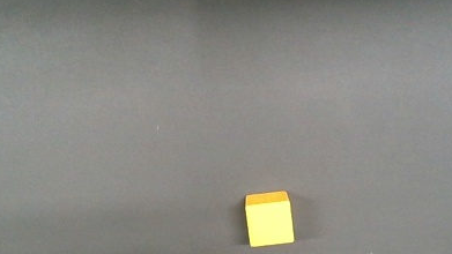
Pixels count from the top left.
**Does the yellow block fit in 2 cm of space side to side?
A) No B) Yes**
A)

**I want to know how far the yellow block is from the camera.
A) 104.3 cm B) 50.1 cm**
B)

